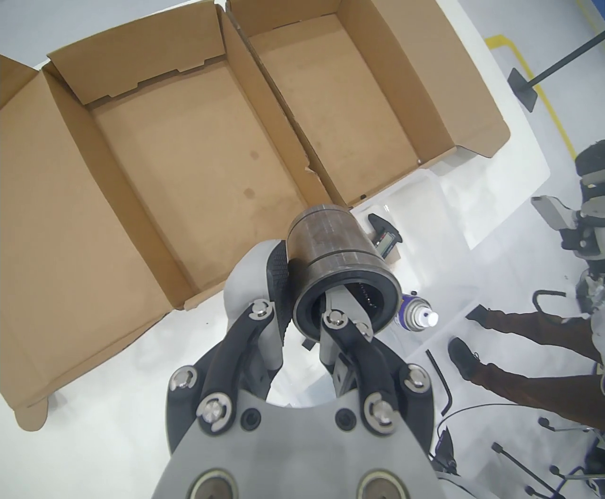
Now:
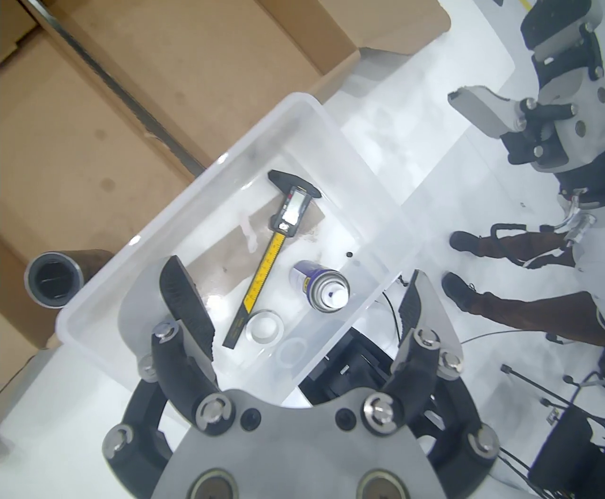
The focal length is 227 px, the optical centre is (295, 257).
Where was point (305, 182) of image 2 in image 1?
[393, 228]
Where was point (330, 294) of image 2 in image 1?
[425, 314]
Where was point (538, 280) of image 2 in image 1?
[538, 361]
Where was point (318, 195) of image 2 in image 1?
[400, 241]
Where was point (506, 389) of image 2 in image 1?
[494, 470]
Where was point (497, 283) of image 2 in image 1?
[500, 357]
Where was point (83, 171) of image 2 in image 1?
[235, 179]
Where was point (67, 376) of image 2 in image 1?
[163, 342]
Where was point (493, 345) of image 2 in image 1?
[488, 421]
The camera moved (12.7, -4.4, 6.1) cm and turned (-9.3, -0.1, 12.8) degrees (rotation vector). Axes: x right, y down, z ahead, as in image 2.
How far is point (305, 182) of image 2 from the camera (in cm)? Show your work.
Same point in image 1: (393, 228)
Lens distortion: small
Corrected for the turn = (393, 228) rotated by (9.3, 0.1, -12.8) degrees = (384, 167)
Shift in x = 384 - 305 = 79 px
Pixels from centre = 384 - 295 = 89 px
Depth = (focal length * move right - pixels from centre * move ahead) / shift = (227 * 12.7 - 89 * 6.1) / 79 = (2882.9 - 542.9) / 79 = 2340 / 79 = 29.6 cm
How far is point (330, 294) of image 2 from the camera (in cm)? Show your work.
Same point in image 1: (425, 314)
Lens distortion: small
Corrected for the turn = (425, 314) rotated by (9.3, 0.1, -12.8) degrees = (429, 247)
Shift in x = 429 - 330 = 99 px
Pixels from centre = 429 - 295 = 134 px
Depth = (focal length * move right - pixels from centre * move ahead) / shift = (227 * 12.7 - 134 * 6.1) / 99 = (2882.9 - 817.4) / 99 = 2065.5 / 99 = 20.9 cm
